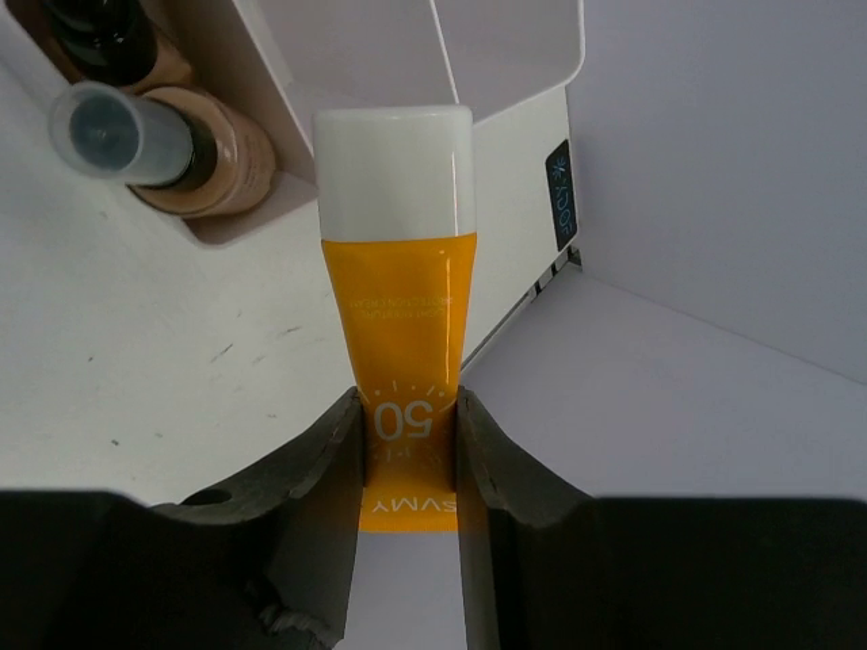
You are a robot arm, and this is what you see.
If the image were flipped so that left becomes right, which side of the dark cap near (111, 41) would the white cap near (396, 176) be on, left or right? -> left
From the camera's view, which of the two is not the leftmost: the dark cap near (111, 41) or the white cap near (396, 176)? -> the white cap
